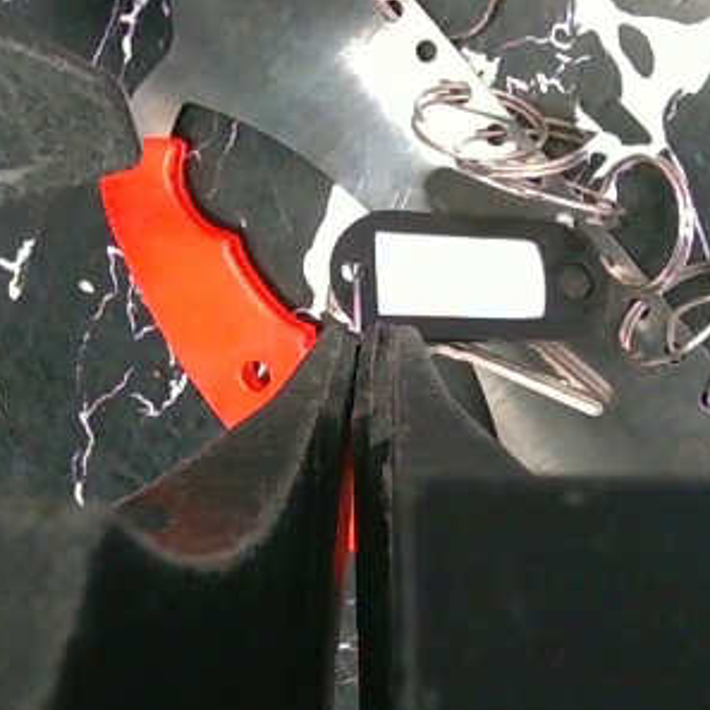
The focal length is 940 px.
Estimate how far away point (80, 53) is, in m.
0.201
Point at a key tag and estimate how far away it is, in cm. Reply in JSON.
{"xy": [455, 276], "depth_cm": 15.4}
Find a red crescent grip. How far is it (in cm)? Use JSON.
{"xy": [237, 345], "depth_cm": 19.5}
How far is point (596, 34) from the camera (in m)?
0.163
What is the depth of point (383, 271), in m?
0.150
